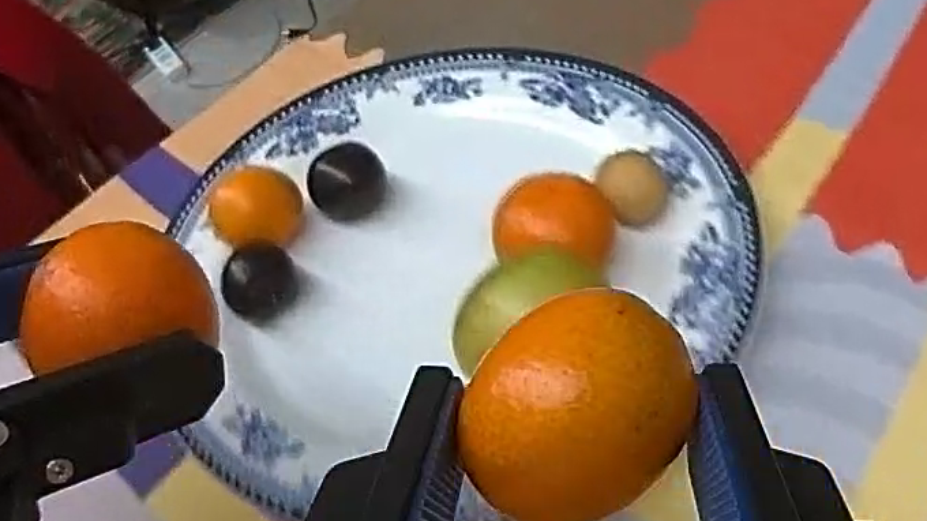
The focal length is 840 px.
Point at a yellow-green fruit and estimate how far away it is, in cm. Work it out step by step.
Position in the image: (513, 285)
Opposite edges: (453, 340), (575, 255)
Size in the image = √((575 − 453)² + (340 − 255)²) = 149 px
Physical size ≈ 4.1 cm
Distance from the camera = focal length × physical size / size in the image = 840 × 4.1 / 149 = 23.1 cm
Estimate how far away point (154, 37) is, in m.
1.813
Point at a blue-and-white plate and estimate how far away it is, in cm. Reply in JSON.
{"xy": [461, 126], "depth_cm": 34.4}
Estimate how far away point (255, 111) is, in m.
0.370
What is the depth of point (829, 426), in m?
0.236
